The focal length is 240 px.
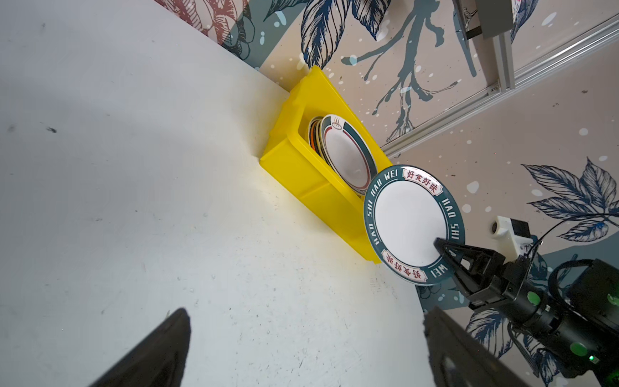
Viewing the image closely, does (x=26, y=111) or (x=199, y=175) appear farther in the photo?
(x=199, y=175)

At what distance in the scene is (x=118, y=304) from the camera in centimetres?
21.0

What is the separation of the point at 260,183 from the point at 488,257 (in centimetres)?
35.8

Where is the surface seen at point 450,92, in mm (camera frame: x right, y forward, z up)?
(413, 700, 280)

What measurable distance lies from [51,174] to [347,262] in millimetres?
447

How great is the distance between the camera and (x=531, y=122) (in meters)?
0.643

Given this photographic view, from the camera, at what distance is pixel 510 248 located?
1.225ft

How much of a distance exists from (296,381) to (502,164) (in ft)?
2.365

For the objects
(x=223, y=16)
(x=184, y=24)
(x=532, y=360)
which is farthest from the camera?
(x=532, y=360)

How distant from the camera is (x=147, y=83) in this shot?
11.83 inches

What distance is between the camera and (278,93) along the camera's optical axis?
0.529m

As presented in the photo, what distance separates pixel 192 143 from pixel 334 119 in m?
0.302

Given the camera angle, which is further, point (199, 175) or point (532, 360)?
point (532, 360)

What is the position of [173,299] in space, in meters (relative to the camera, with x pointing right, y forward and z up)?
(-0.137, 0.242, -0.099)

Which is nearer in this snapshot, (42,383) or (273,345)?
(42,383)

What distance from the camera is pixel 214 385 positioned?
9.67 inches

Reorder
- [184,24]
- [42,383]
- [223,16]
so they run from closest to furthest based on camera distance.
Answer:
[42,383], [184,24], [223,16]

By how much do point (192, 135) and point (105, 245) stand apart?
163 millimetres

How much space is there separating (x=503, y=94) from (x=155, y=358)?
914mm

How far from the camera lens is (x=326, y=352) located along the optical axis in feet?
1.220

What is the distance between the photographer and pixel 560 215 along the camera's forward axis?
22.77 inches

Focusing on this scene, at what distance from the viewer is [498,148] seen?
682mm

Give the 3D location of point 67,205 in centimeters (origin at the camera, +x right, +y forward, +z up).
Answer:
(-20.9, 20.4, -1.0)
